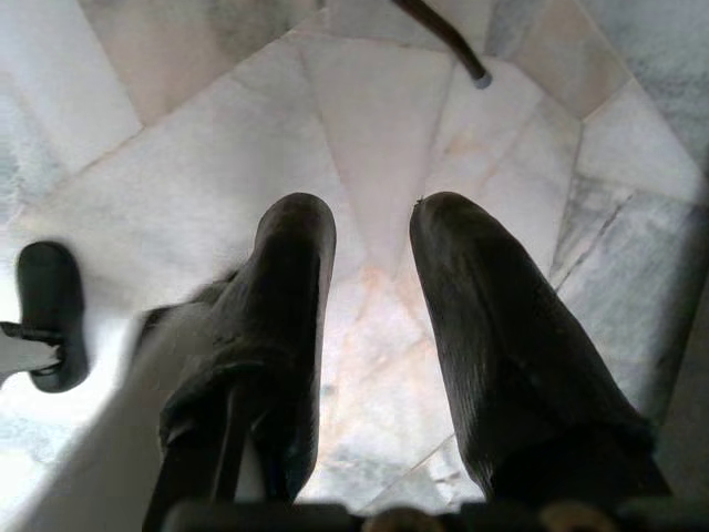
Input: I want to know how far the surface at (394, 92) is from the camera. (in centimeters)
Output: 65.6
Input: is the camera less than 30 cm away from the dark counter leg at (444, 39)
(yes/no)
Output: No
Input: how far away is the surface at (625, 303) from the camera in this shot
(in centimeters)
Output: 76.6
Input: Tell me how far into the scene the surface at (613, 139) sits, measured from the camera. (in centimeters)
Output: 72.8
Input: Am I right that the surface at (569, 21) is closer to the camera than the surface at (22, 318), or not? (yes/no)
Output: No
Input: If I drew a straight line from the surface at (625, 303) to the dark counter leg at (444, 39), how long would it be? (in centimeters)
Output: 53.4
